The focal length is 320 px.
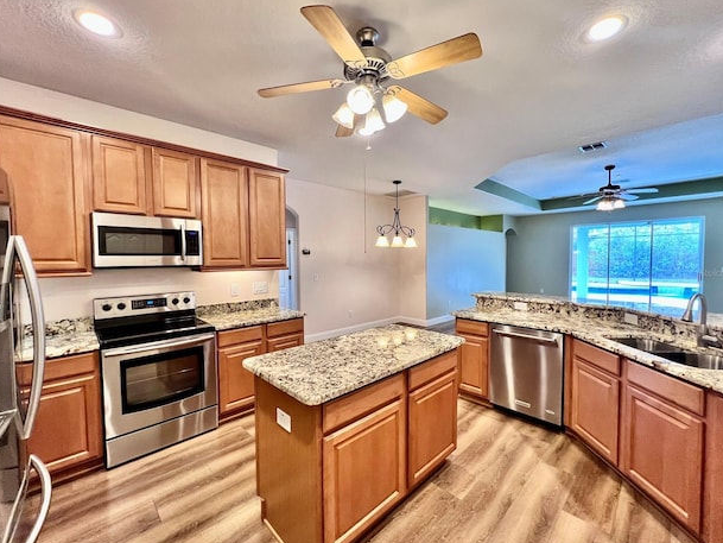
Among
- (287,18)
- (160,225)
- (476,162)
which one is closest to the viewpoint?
(287,18)

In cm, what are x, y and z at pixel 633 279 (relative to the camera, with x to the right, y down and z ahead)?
(654, 20, 763)

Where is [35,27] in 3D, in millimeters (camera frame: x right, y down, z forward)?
(-1702, -1268, 1689)

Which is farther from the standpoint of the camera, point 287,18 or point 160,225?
point 160,225

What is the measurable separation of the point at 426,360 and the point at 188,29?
88.3 inches

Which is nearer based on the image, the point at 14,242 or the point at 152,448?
the point at 14,242

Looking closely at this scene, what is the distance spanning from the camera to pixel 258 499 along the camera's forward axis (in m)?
1.98

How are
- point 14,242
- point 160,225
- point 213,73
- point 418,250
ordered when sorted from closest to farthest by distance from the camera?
point 14,242
point 213,73
point 160,225
point 418,250

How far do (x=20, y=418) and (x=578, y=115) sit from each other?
13.1 ft

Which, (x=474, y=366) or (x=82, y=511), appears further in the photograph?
(x=474, y=366)

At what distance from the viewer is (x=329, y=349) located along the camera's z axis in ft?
6.39

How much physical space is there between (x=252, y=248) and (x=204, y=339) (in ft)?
3.26

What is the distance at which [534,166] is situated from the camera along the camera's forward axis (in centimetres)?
504

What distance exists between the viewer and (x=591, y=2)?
4.94 ft

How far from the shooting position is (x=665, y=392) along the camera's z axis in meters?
1.77

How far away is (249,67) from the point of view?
2.03 meters

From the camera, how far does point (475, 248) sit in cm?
791

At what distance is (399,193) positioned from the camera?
6.22 m

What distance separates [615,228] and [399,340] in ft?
27.6

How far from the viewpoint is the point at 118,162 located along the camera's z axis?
2.47 metres

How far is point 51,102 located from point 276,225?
6.09 feet

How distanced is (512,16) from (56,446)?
363cm

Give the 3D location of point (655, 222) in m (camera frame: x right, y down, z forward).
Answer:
(6.72, -1.11, 7.23)
